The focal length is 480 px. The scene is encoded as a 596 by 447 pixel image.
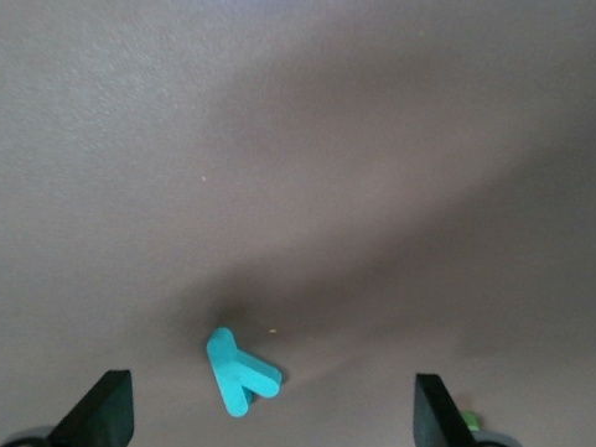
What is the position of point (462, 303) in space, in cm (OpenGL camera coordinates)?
(6.1, -3.0, -17.5)

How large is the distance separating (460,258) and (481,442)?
73mm

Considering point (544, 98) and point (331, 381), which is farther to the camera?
point (331, 381)

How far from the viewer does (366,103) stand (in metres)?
0.156

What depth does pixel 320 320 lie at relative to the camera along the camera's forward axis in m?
0.181

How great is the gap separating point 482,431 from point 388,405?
0.037 metres

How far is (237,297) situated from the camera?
181 mm

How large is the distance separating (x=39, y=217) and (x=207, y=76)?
0.082m

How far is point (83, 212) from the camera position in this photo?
17.4 cm

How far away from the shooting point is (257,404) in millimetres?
194

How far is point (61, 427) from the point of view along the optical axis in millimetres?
119

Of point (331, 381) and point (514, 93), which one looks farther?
point (331, 381)

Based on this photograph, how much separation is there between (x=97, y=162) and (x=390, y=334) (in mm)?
124

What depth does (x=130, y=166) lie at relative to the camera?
0.551ft

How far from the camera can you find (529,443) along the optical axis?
0.192 meters

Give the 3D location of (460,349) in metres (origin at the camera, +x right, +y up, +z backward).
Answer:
(0.062, -0.048, -0.181)

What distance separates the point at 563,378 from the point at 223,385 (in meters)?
0.130

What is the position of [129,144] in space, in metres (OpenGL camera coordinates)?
(-0.058, 0.027, -0.166)

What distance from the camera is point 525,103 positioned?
0.502 ft

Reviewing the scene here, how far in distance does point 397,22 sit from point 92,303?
0.149 metres

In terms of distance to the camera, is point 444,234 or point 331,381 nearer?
point 444,234
